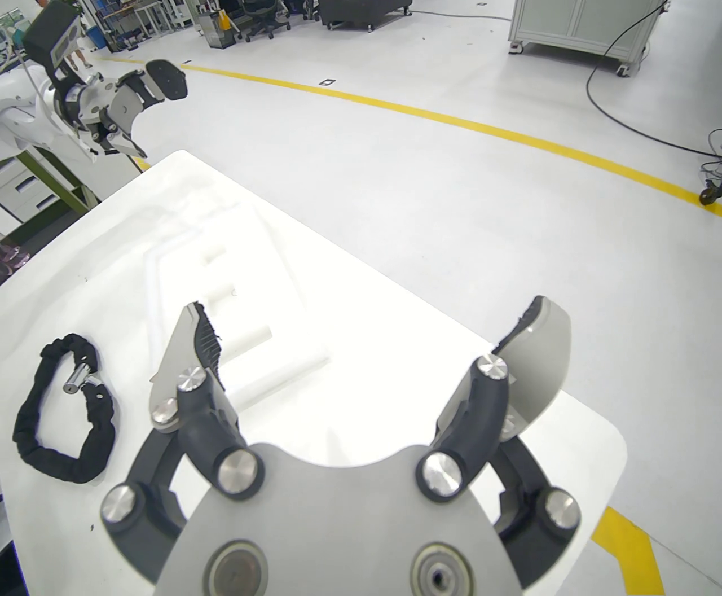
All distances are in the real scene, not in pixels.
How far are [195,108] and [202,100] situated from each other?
0.139 m

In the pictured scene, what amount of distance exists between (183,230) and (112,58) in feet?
19.808

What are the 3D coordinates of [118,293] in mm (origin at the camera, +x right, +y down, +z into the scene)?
(-407, 6, 464)

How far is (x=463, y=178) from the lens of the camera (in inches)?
52.82

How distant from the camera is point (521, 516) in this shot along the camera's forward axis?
0.067 metres

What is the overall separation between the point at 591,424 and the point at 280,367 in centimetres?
33.1

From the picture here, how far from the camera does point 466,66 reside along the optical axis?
6.662 ft

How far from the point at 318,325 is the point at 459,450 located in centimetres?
30.3

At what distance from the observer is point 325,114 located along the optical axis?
1918 mm

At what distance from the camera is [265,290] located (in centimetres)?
36.8

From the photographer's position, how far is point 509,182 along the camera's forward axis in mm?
1279

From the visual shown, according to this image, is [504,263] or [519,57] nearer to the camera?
[504,263]

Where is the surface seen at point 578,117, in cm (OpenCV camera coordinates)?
(140.6, -105.3, 148.9)

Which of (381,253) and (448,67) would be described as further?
(448,67)

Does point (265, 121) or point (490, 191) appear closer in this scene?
point (490, 191)

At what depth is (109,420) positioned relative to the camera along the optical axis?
13.15 inches

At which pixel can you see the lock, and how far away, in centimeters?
[64,414], 36.5 centimeters

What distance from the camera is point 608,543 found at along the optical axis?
22.85 inches
